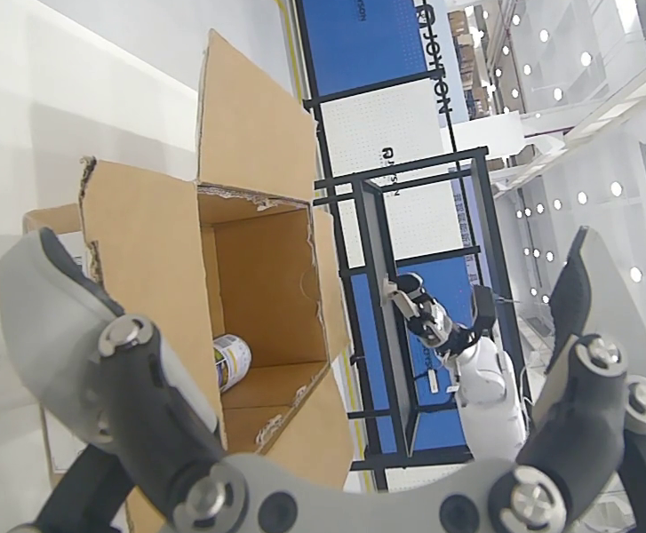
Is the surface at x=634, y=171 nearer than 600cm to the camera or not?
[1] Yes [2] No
1
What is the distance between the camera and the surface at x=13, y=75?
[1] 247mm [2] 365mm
2
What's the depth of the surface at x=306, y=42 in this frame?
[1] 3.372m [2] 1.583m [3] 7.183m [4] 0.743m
1
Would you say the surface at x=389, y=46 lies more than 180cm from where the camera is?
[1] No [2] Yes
2
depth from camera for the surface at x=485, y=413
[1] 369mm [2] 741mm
2
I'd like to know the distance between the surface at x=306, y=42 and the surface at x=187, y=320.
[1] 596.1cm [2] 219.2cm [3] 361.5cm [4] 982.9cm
3
